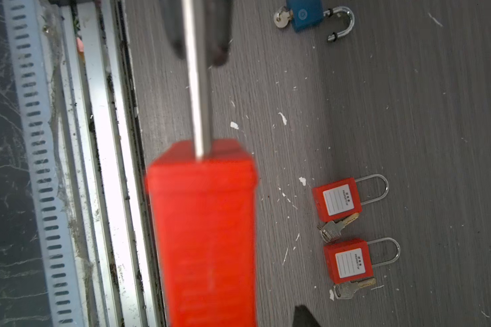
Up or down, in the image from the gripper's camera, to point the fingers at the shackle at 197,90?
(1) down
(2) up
(2)
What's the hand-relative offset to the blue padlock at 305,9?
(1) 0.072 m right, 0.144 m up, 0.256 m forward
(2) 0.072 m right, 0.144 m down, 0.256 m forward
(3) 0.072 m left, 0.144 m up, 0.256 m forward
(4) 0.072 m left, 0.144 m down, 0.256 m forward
(1)
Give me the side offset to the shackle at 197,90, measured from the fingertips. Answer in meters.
0.009 m left
